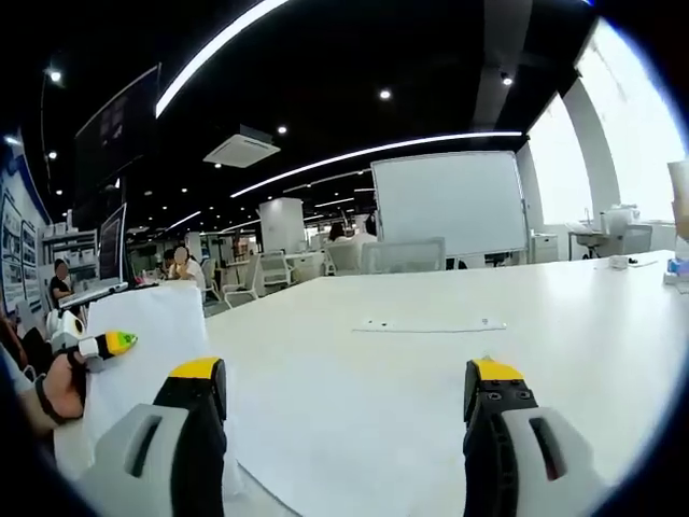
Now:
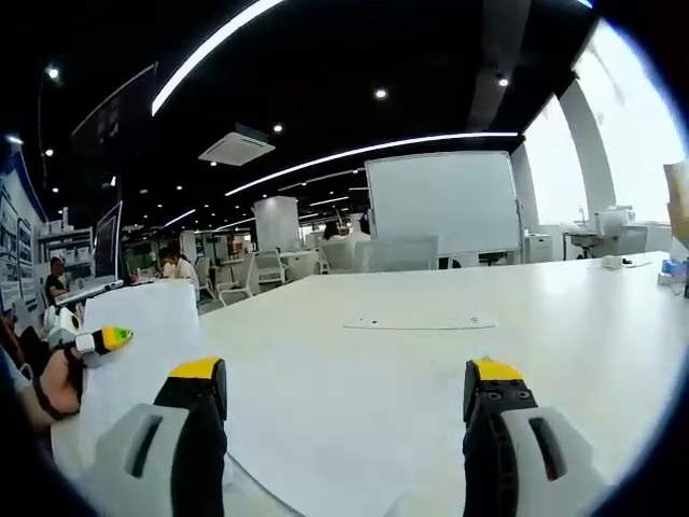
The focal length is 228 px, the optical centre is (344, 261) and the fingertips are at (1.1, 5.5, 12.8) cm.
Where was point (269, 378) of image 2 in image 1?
[276, 383]
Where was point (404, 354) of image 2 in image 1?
[413, 358]
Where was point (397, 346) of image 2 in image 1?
[406, 349]
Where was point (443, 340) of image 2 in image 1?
[451, 344]
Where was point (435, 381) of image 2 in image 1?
[445, 386]
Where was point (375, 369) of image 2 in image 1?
[383, 374]
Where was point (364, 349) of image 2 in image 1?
[372, 353]
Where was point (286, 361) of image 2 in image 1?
[294, 365]
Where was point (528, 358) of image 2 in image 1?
[534, 360]
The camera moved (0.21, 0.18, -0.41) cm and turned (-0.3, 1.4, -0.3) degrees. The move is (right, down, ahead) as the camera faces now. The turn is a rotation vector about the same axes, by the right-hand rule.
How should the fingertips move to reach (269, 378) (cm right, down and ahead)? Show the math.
Same point in image 1: (276, 383)
Lens distortion: too large to triangulate
Depth ≈ 27.5 cm
Right of the camera ≈ -10.5 cm
Down from the camera ≈ 16.3 cm
Offset = (right, down, depth) - fingertips = (-10.5, 16.3, 27.5) - (1.1, 5.5, 12.8) = (-11.6, 10.8, 14.7) cm
Would closing now pinch that exact spot? no
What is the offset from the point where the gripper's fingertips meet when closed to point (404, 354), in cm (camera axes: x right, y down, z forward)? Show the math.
Same point in image 1: (413, 358)
Lens distortion: small
With the camera's turn undone = (413, 358) rotated by (0.3, -1.4, 0.3) degrees = (406, 356)
Parallax in x = 406 - 404 = 2 px, too small to triangulate
Depth ≈ 30.7 cm
Right of the camera ≈ 8.7 cm
Down from the camera ≈ 13.7 cm
Offset = (right, down, depth) - fingertips = (8.7, 13.7, 30.7) - (1.1, 5.5, 12.8) = (7.6, 8.2, 17.9) cm
Would closing now pinch that exact spot? no
